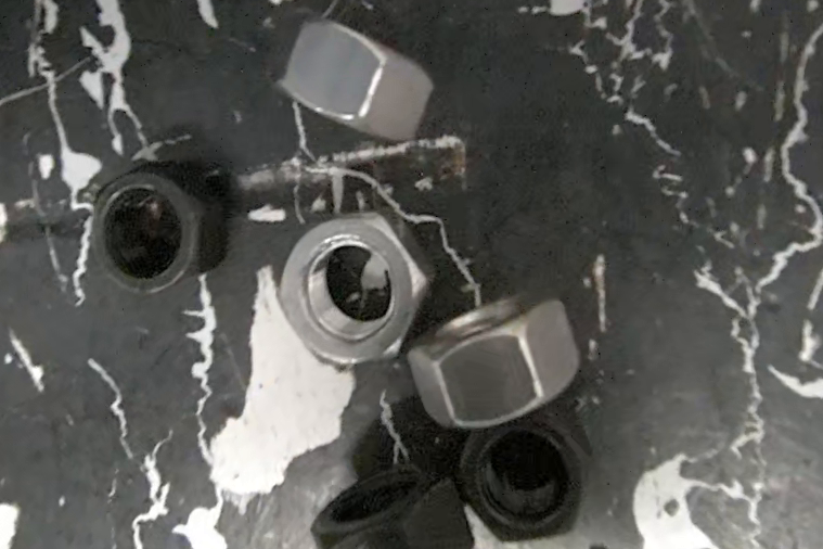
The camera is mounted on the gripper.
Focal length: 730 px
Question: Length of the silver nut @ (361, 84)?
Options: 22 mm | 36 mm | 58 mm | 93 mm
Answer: 22 mm

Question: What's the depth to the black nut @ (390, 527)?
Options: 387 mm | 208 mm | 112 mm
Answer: 112 mm

